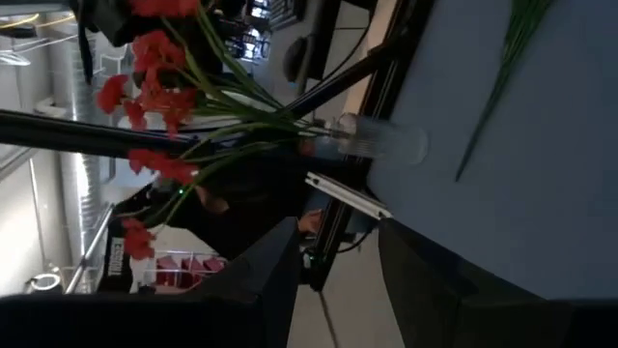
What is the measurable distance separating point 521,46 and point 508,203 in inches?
5.82

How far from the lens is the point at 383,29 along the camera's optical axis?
538mm

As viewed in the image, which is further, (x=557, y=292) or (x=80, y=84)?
(x=80, y=84)

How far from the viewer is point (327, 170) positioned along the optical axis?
0.518 m

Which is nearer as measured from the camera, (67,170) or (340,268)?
(340,268)

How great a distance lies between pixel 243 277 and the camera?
0.212 feet

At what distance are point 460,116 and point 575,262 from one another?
0.185 meters

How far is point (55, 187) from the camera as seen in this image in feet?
12.715

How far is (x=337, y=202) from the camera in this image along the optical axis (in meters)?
0.603

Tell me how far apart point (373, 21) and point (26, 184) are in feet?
14.174

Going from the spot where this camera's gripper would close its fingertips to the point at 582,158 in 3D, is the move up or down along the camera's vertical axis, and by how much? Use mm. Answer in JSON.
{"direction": "up", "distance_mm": 32}

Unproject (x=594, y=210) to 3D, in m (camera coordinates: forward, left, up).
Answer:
(0.227, -0.206, -0.025)

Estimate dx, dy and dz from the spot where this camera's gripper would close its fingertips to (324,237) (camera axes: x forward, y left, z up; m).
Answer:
(0.529, -0.017, -0.105)

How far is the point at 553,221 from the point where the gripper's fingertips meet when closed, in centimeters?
23.4

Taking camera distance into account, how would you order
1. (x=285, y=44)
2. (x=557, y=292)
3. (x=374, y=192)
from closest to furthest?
(x=557, y=292)
(x=374, y=192)
(x=285, y=44)

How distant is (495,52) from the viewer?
324 mm

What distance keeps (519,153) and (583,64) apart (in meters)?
0.082

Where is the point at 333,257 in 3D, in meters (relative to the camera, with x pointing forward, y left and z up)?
(0.641, -0.045, -0.166)

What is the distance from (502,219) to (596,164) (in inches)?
3.43

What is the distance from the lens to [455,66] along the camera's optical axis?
375 millimetres

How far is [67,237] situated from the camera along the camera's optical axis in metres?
4.214

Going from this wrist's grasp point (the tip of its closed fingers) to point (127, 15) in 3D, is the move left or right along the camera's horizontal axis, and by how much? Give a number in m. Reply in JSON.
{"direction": "left", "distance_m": 0.195}

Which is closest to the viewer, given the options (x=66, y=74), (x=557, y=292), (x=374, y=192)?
(x=557, y=292)

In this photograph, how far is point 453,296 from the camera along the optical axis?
0.198ft

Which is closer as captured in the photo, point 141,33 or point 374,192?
point 141,33

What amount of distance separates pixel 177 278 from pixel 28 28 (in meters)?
3.304

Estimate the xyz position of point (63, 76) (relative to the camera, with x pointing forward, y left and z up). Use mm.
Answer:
(3592, 2856, 1140)
